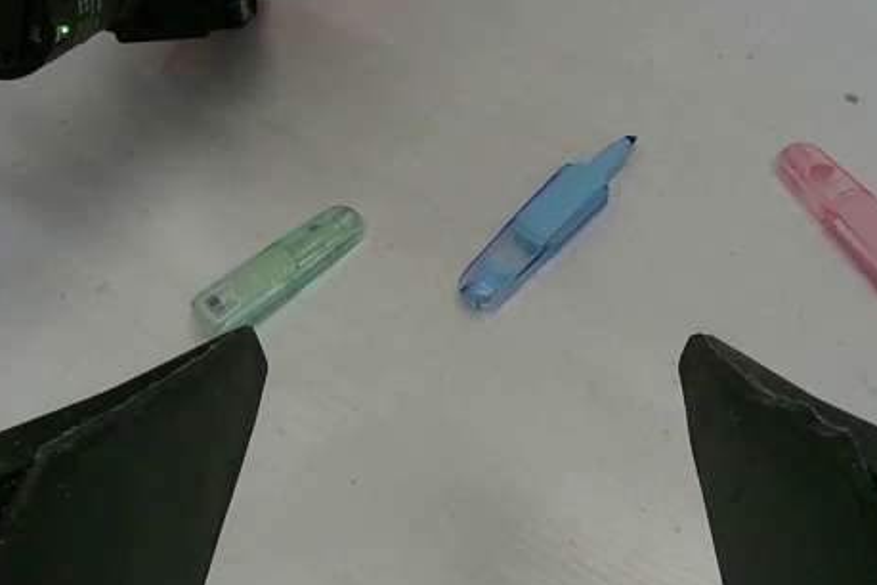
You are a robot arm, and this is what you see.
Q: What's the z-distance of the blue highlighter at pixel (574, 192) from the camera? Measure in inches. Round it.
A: 13 inches
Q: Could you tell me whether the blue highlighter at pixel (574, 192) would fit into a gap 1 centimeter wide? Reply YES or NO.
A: NO
